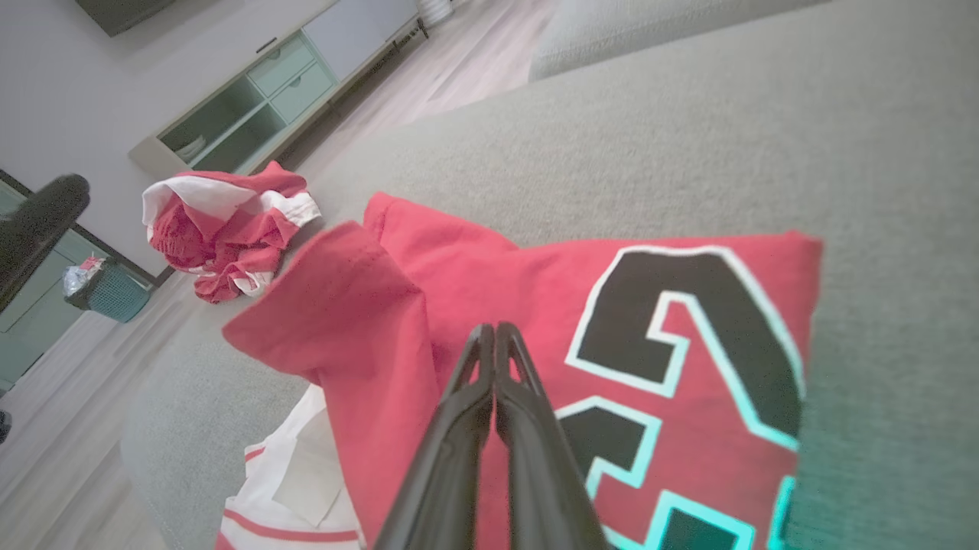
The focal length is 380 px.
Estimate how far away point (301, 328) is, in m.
0.13
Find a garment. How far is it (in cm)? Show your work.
Location: (222, 218)
Edges: (152, 246), (318, 216)
Apparent size = √((318 − 152)² + (246 − 216)²) = 169 px
Real size ≈ 15.0 cm
Depth = focal length × real size ÷ apparent size = 380 × 15.0 ÷ 169 = 33.7 cm
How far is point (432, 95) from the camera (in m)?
1.80
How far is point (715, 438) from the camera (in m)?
0.09
